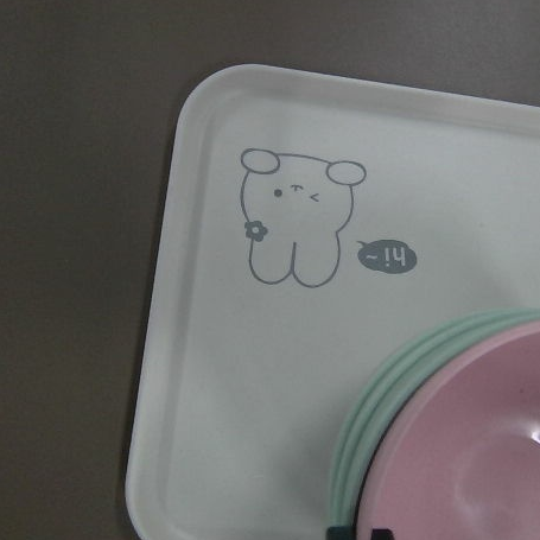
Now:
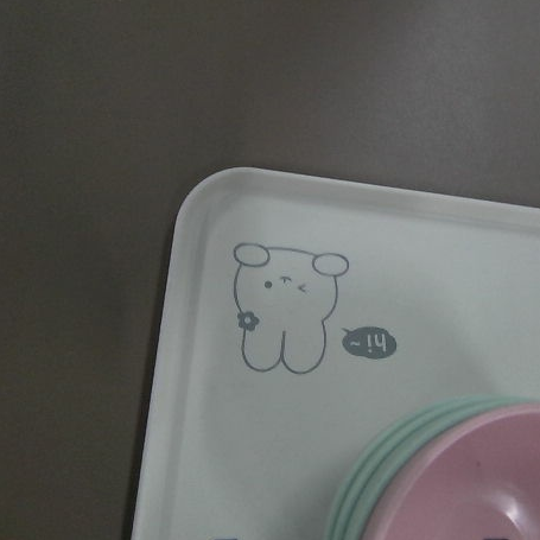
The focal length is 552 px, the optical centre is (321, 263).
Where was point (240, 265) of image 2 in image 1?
[248, 171]
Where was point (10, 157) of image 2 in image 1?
[0, 52]
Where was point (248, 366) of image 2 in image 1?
[256, 278]
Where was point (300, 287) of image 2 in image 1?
[313, 197]
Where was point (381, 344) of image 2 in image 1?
[400, 258]
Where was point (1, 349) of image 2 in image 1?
out of view
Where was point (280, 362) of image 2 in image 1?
[290, 275]
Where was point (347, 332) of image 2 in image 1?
[363, 245]
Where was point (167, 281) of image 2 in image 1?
[169, 186]
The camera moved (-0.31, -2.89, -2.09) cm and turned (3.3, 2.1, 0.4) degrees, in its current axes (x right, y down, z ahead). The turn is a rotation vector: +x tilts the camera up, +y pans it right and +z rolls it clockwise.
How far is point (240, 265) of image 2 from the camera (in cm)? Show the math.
In image 1: (248, 171)
Lens distortion: small
Without the rotation = (248, 171) rotated by (-3.3, -2.1, -0.4) degrees = (227, 204)
Disparity in y = 204 - 265 = -61 px
Pixels from centre = 204 - 263 = -59 px
Depth = (focal length × move down - pixels from centre × move ahead) / disparity = (552 × (-2.89) - (-59) × (-2.09)) / (-61) = (-1595.28 - 123.31) / (-61) = -1718.59 / (-61) = 28.2 cm
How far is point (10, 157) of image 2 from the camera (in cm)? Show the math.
In image 1: (0, 52)
Lens distortion: small
Without the rotation = (0, 52) rotated by (-3.3, -2.1, -0.4) degrees = (-22, 86)
Disparity in y = 86 - 157 = -71 px
Pixels from centre = 86 - 263 = -177 px
Depth = (focal length × move down - pixels from centre × move ahead) / disparity = (552 × (-2.89) - (-177) × (-2.09)) / (-71) = (-1595.28 - 369.93) / (-71) = -1965.21 / (-71) = 27.7 cm
